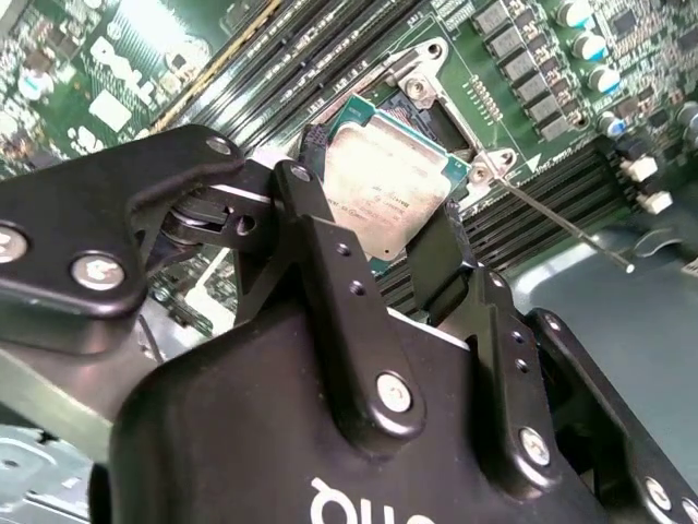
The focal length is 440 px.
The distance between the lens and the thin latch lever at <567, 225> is 15 cm.
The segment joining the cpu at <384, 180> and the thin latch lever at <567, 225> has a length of 7 cm.
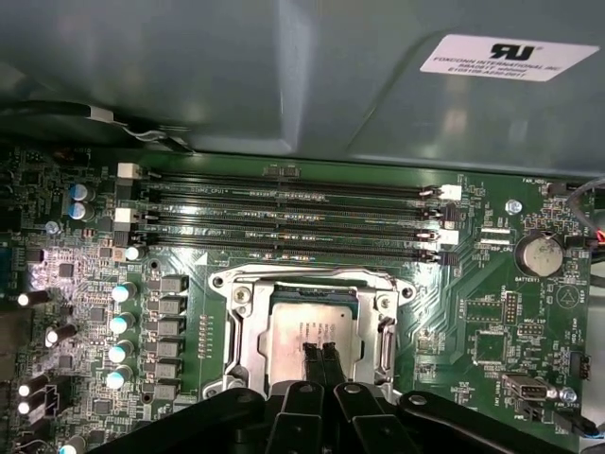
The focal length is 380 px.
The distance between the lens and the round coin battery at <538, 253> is 19 cm.
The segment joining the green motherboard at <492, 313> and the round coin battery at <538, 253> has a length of 4 cm.
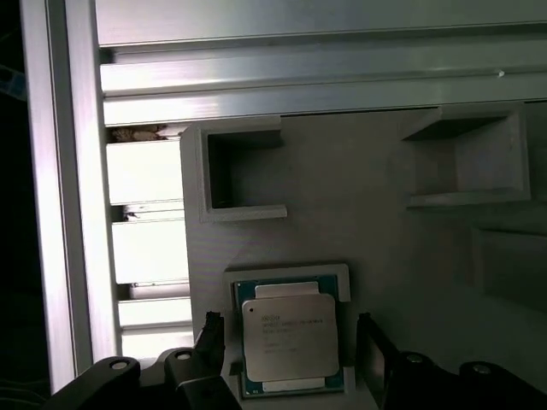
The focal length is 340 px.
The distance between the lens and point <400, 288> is 17 cm.
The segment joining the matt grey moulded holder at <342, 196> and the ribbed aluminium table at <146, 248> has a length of 10 cm.
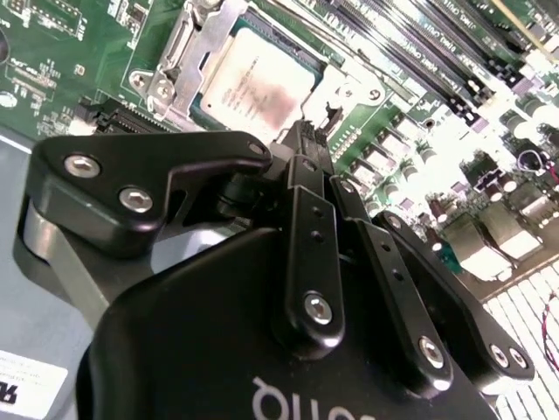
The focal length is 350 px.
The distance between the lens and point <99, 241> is 7 cm.
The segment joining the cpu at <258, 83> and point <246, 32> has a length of 2 cm.
